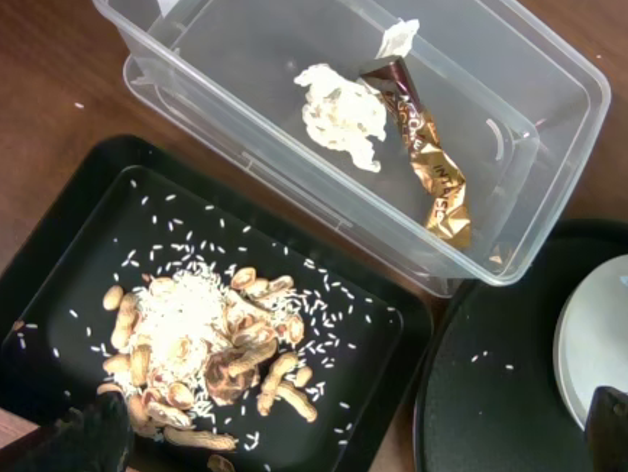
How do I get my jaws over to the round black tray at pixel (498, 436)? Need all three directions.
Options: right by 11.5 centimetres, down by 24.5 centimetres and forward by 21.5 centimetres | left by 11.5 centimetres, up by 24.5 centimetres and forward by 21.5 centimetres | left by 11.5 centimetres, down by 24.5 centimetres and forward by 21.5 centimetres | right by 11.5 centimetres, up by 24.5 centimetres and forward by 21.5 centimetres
right by 11.5 centimetres, down by 24.5 centimetres and forward by 21.5 centimetres
